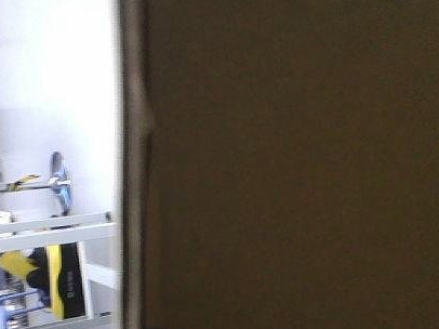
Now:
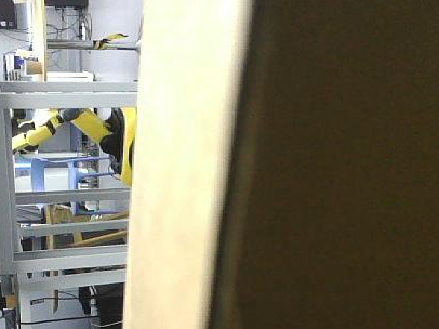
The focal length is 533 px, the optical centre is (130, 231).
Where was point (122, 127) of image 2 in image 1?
[47, 261]
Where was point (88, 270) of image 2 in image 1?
out of view
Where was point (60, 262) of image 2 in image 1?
out of view
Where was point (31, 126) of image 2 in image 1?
out of view
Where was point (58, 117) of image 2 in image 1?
out of view
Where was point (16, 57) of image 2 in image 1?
out of view
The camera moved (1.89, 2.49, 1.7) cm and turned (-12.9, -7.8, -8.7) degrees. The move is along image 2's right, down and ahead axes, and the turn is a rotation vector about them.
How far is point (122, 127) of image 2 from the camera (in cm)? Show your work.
Same point in image 1: (47, 261)
Lens distortion: small
With the camera's turn undone = (47, 261) rotated by (12.9, 7.8, 8.7) degrees = (125, 133)
Parallax in y = 133 - 127 = 6 px, too small to triangulate
Depth by eye ≈ 385.8 cm
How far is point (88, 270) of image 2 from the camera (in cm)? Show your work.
Same point in image 1: out of view, so can't triangulate
Depth by eye ≈ 199.3 cm
